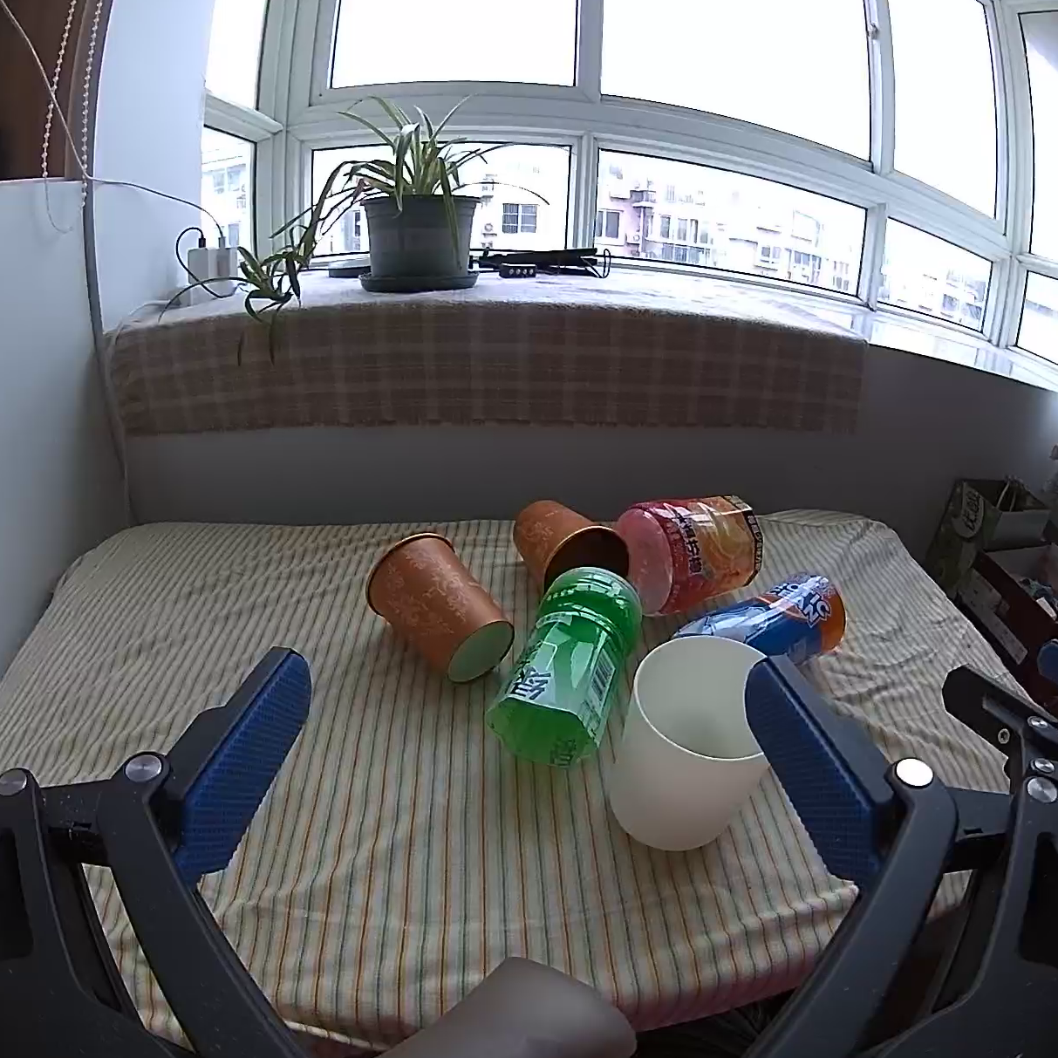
* **the green cup at (552, 707) width, estimated (centimeters):** 6
* **farther object (the white cup at (687, 767) | the green cup at (552, 707)):** green cup
* **the striped cloth at (401, 856) camera depth (centimeters):** 22
